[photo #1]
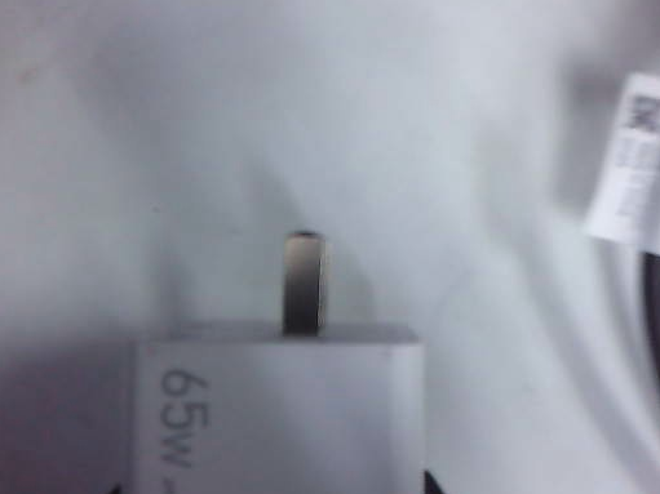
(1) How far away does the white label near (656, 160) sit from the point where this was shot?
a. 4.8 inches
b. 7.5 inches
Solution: a
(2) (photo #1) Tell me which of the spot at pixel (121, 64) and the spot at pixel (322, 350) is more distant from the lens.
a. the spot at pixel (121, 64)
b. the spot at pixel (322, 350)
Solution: a
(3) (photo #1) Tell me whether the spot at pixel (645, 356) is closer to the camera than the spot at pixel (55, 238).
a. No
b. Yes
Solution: a
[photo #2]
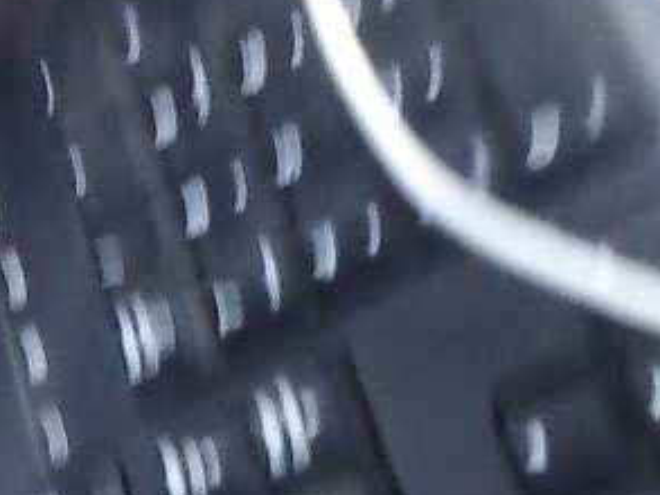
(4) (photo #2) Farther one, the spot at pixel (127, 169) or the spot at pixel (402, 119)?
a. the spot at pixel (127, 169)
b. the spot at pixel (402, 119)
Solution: a
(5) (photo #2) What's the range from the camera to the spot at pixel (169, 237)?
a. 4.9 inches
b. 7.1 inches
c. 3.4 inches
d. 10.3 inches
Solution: b
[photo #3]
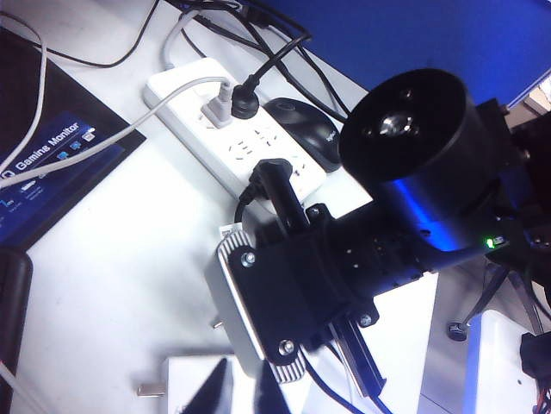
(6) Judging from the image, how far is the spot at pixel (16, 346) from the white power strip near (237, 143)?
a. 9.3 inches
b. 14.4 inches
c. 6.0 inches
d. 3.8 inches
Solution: a
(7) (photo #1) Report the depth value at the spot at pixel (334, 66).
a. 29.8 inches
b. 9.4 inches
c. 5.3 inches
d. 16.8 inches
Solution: c
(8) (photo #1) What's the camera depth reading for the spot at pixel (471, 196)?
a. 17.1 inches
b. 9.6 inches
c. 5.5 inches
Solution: c
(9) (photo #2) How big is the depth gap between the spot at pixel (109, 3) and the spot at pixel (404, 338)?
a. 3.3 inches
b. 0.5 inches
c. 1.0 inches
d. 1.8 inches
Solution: d
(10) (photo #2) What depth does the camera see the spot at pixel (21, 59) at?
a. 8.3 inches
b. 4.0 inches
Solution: a
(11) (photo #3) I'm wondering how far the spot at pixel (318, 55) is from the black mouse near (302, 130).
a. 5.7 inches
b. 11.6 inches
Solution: b
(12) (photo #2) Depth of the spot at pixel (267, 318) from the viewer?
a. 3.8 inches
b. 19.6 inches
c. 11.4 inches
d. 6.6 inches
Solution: d
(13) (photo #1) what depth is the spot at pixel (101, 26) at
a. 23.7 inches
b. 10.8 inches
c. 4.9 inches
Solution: c
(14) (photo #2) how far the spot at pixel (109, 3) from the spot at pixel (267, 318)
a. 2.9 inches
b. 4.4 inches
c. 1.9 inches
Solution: a
